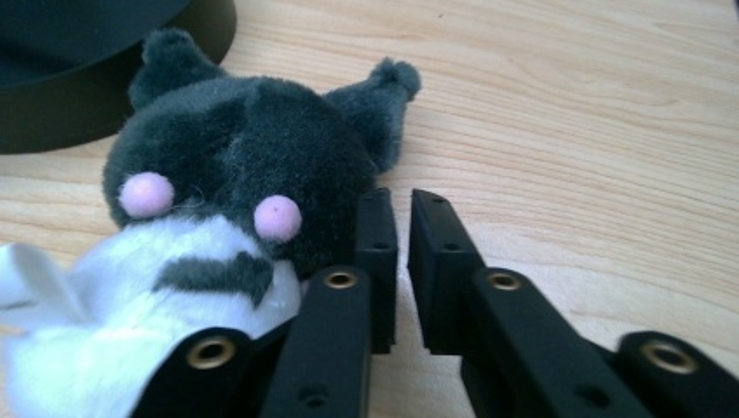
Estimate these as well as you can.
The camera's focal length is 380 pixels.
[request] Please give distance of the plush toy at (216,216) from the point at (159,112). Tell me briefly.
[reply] About 2.7 cm apart.
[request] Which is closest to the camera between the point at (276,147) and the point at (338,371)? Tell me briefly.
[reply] The point at (338,371) is nearer the lens.
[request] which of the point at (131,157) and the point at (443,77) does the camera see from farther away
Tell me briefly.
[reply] the point at (443,77)
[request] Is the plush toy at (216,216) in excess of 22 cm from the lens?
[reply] nope
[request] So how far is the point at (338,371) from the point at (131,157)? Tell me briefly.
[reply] The distance is about 6.8 cm.
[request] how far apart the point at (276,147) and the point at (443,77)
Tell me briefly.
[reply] That's roughly 10.6 cm.
